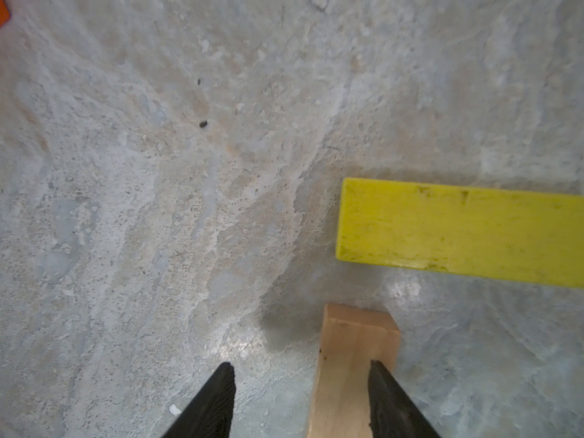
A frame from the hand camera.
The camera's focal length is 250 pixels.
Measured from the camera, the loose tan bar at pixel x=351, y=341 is 9.5 cm away.
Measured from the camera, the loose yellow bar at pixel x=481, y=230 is 8.5 cm away.
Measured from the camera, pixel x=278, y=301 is 11.3 cm away.
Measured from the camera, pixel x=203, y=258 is 11.7 cm away.
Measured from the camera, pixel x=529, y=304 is 9.8 cm away.
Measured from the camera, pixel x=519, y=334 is 10.0 cm away.
